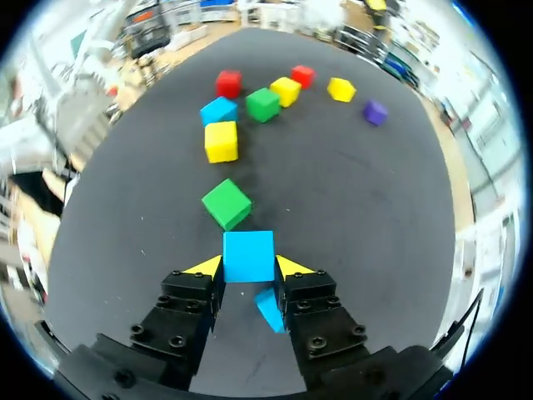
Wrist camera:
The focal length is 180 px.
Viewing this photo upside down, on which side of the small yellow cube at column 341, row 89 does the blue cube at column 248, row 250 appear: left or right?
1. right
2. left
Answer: 1. right
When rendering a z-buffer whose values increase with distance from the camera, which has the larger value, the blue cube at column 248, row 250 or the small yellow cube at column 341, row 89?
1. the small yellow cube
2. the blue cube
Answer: 1. the small yellow cube
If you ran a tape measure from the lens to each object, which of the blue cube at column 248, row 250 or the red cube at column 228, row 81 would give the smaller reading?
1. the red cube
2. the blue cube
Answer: 2. the blue cube
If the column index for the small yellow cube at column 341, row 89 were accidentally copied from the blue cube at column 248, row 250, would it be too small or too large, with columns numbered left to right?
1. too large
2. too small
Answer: 2. too small
